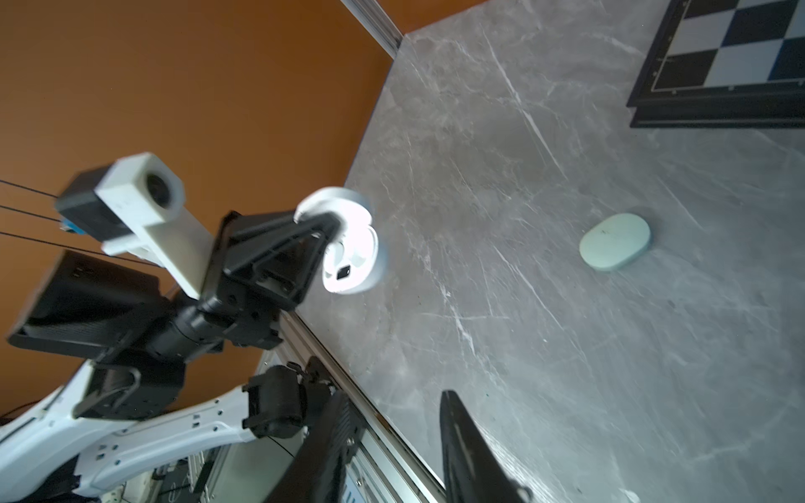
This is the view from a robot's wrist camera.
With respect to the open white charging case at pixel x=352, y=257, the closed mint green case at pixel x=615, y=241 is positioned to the right in the frame.
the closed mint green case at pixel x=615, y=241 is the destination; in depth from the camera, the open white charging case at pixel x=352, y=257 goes farther
